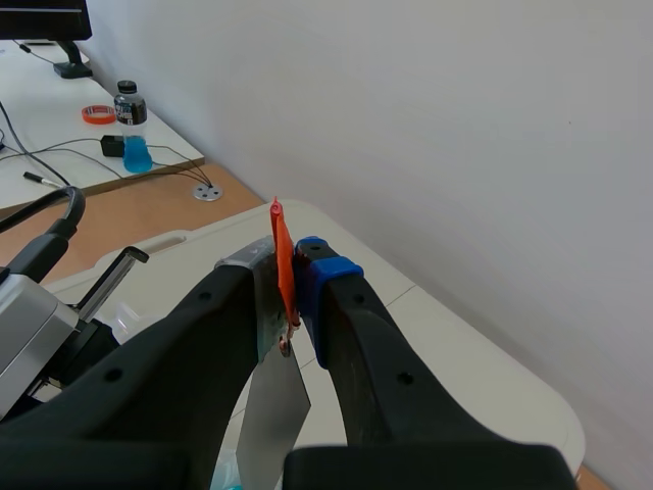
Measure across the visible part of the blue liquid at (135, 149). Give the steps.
Actual size ≈ 9.1 cm
Opposite edges: (132, 136), (140, 172)
Apparent size = √((140 − 132)² + (172 − 136)²) = 37 px
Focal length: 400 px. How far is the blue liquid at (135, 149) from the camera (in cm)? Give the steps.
Distance from the camera = focal length × actual size / apparent size = 400 × 9.1 / 37 = 98.4 cm
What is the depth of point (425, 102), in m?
0.631
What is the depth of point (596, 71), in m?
0.467
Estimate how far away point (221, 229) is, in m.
0.606
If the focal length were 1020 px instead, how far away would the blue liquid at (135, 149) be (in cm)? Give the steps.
Distance from the camera = focal length × actual size / apparent size = 1020 × 9.1 / 37 = 250.9 cm
